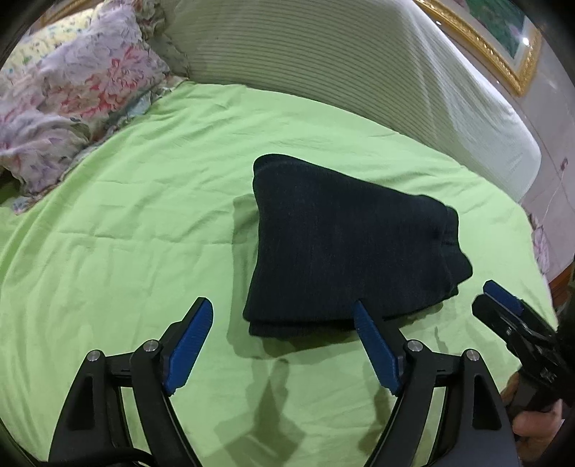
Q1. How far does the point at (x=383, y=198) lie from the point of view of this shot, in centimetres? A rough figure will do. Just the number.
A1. 19

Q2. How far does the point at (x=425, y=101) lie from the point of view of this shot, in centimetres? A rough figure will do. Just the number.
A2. 34

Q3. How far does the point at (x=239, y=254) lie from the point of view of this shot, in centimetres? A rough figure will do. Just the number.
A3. 21

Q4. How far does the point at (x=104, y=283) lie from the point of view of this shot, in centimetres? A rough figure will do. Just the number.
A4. 16

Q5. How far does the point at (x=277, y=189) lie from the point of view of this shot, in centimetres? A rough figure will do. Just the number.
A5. 18

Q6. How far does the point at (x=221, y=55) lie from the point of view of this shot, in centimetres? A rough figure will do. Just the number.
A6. 32

